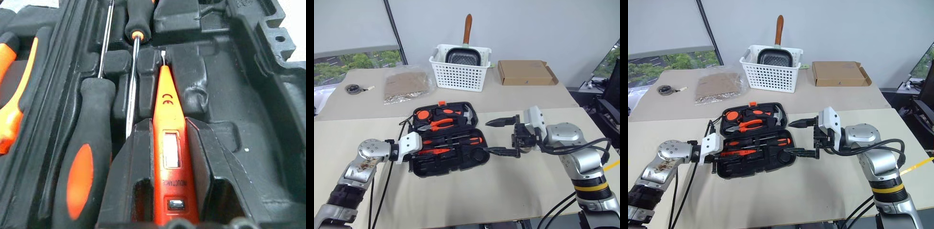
please estimate depth for the slim orange tester screwdriver @ column 165, row 114 -> The slim orange tester screwdriver @ column 165, row 114 is at a depth of 92 millimeters.
Distance, the slim orange tester screwdriver @ column 165, row 114 to the spot at pixel column 210, row 27? -> The spot at pixel column 210, row 27 lies at a distance from the slim orange tester screwdriver @ column 165, row 114 of about 88 millimeters.
How far away does the spot at pixel column 140, row 89 sit from the point where this was shot? -> From where the picture was taken, the spot at pixel column 140, row 89 is about 110 millimeters away.
For my depth test, please say which of the spot at pixel column 143, row 152 and the spot at pixel column 56, row 36 is the farther object. -> Between the spot at pixel column 56, row 36 and the spot at pixel column 143, row 152, the one that lies farther from the camera is the spot at pixel column 56, row 36.
how far away is the spot at pixel column 210, row 27 from the camera in this shot -> The spot at pixel column 210, row 27 appears at a camera distance of 138 millimeters.
Identify the one closer to the camera: the spot at pixel column 173, row 8 or the spot at pixel column 281, row 214. -> Between the spot at pixel column 173, row 8 and the spot at pixel column 281, row 214, the one that comes first in depth is the spot at pixel column 281, row 214.
